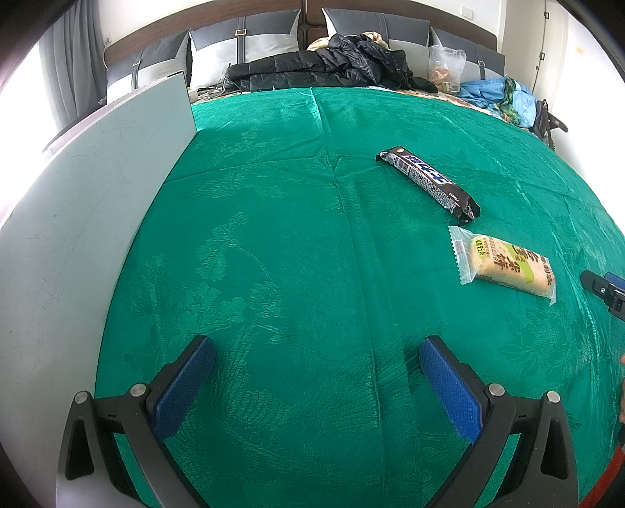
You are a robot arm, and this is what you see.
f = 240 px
> Guess how far pixel (110,311) is from the lens. Give it in centimeters. Answer in a sentence.
The camera is 11.6 centimeters from pixel (110,311).
> Tell me how far into the scene the green cloth at (297,242) sits, measured from the camera. Give it in centimeters. Tell me briefly.
14.7 centimeters.
> Is a dark chocolate bar in the frame?
Yes.
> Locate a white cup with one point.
There isn't a white cup in this view.
> Find the depth of pixel (384,442). Give it in centimeters. Answer in a sentence.
It's 8.2 centimeters away.
> Which is closer to the camera if you compare pixel (233,109) and the black puffer jacket at (332,67)? Tell me briefly.
Looks like pixel (233,109).
> Is a pale snack pack visible?
Yes.
